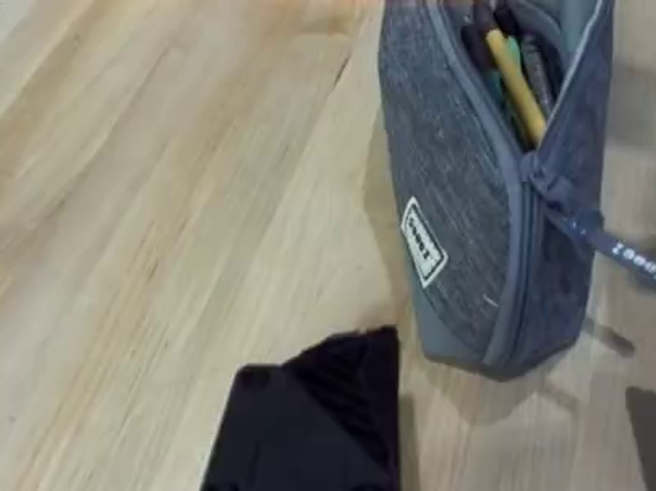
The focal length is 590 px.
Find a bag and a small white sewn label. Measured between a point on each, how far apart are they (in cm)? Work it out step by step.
Bag: pixel (504, 234), depth ≈ 21.9 cm
Small white sewn label: pixel (428, 253), depth ≈ 25.9 cm
Gap across the image ≈ 2.7 cm
Depth gap = 25.9 - 21.9 = 4.0 cm
Total distance = √(gap across the image² + depth gap²) = √(2.7² + 4.0²) = 4.8 cm
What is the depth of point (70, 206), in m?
0.362
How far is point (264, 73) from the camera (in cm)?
39.7
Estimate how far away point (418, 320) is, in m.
0.283
